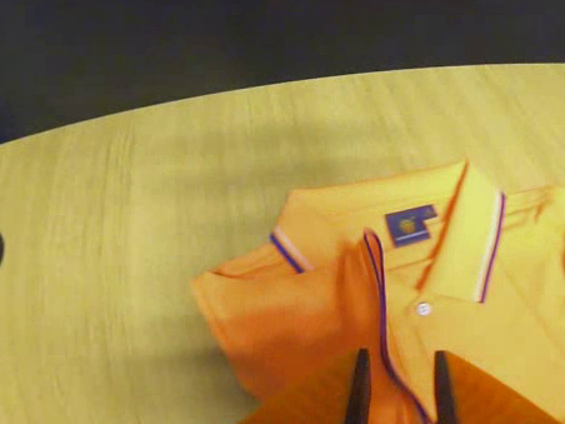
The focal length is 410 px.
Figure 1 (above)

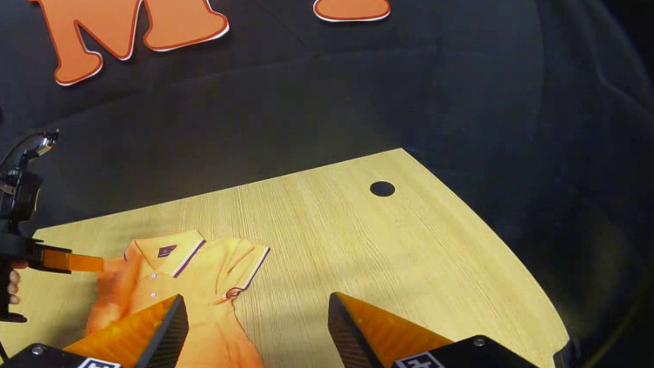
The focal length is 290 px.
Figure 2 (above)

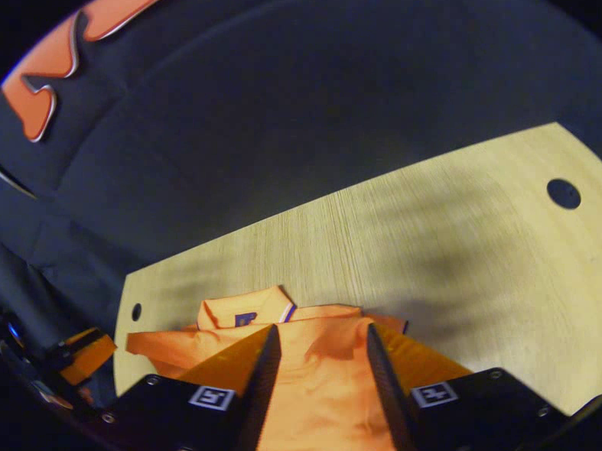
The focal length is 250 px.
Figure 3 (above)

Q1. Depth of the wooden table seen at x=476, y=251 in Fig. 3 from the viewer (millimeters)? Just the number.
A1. 217

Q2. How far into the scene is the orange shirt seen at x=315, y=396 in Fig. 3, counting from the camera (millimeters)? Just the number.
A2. 198

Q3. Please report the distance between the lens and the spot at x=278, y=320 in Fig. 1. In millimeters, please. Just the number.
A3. 261

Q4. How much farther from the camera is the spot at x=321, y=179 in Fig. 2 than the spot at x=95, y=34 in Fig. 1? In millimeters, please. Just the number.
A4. 346

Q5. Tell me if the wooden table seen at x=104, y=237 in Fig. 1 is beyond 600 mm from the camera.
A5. no

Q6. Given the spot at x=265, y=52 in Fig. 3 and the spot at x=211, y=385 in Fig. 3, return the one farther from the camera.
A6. spot at x=265, y=52 in Fig. 3

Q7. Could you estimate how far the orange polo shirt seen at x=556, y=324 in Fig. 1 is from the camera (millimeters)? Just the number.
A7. 224

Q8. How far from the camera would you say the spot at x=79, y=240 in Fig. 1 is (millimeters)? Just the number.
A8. 327

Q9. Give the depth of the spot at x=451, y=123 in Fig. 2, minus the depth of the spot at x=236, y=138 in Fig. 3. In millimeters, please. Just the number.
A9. 447

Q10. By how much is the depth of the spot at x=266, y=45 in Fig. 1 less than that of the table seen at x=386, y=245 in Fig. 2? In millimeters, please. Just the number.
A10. 112

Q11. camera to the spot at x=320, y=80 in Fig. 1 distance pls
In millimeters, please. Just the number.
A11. 400

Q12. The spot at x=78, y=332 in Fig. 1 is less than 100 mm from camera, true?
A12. no

